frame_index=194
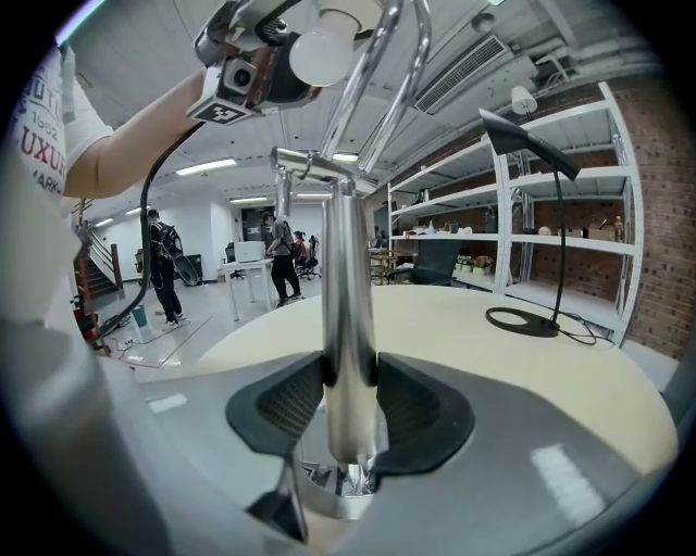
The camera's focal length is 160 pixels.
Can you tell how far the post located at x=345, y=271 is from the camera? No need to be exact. I'd estimate 8 cm.
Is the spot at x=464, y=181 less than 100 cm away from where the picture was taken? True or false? False.
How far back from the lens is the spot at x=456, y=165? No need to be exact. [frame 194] 142 cm from the camera.
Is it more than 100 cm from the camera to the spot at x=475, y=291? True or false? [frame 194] False.
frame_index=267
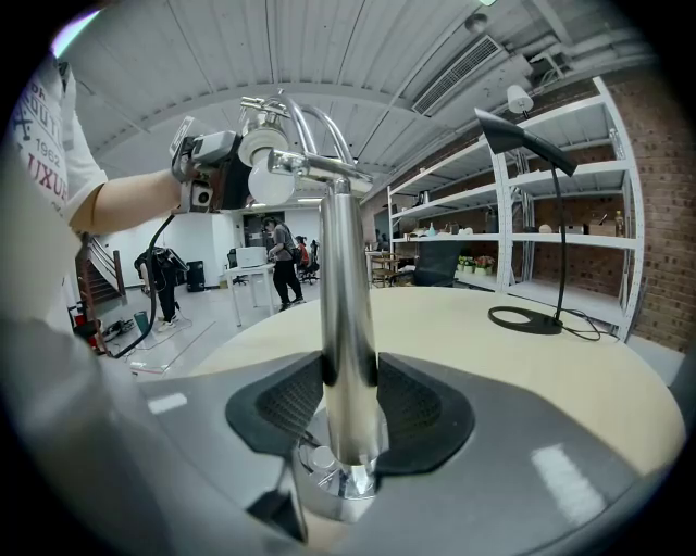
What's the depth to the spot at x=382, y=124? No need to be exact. About 197 cm from the camera.
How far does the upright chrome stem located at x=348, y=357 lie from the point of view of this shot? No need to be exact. Its depth is about 8 cm.
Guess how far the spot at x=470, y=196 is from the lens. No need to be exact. It's 122 cm away.
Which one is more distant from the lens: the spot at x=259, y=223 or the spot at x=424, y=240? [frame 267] I think the spot at x=259, y=223.
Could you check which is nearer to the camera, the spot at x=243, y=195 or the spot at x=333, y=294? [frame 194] Looks like the spot at x=333, y=294.
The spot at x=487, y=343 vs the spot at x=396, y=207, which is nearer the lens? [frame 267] Looks like the spot at x=487, y=343.
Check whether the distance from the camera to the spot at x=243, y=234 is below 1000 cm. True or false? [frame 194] True.
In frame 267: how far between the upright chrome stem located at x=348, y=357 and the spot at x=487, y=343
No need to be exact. Best guess: 35 cm.
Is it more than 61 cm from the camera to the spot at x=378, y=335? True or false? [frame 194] False.
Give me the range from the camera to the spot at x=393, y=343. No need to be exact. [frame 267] Maybe 32 cm.
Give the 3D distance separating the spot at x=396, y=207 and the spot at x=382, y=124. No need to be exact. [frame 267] Somewhere around 143 cm.
